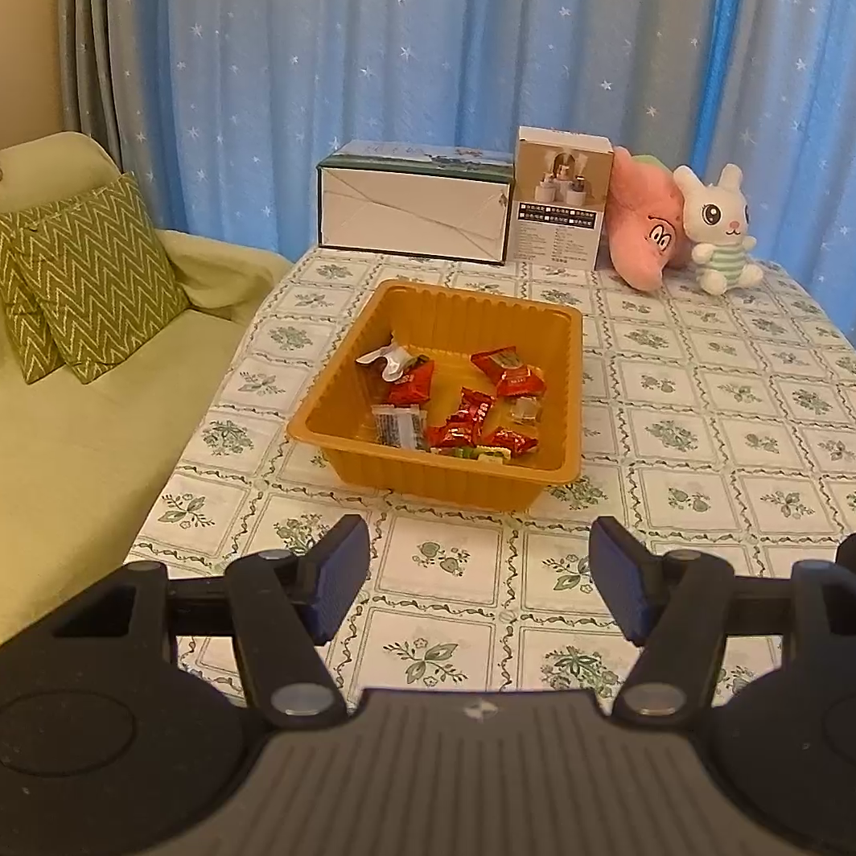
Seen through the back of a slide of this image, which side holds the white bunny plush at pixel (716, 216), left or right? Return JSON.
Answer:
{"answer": "left"}
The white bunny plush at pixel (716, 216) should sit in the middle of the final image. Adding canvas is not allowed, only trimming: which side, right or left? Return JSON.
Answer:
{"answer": "left"}
